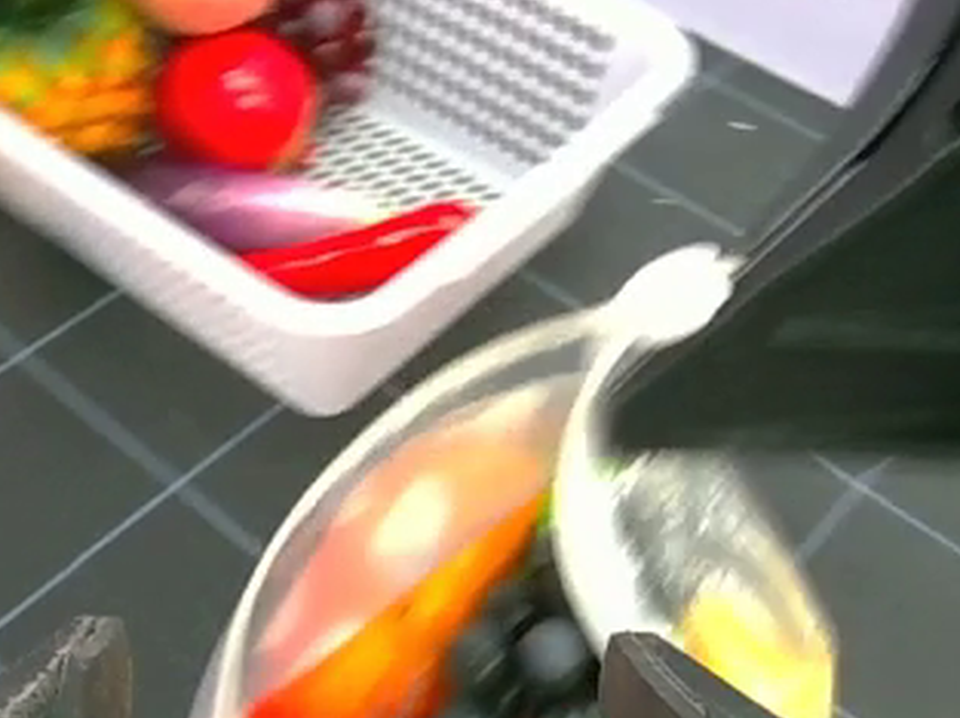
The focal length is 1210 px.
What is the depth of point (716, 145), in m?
0.669
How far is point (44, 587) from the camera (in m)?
0.481
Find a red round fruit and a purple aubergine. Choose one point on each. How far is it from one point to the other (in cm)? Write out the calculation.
Red round fruit: at (237, 93), depth ≈ 56.6 cm
Purple aubergine: at (237, 207), depth ≈ 55.9 cm
Gap in the image plane ≈ 5.6 cm
Depth gap = 56.6 - 55.9 = 0.7 cm
Distance = √(gap in the image plane² + depth gap²) = √(5.6² + 0.7²) = 5.6 cm
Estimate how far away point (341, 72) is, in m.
0.611
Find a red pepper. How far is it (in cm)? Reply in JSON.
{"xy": [351, 262], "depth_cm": 55.6}
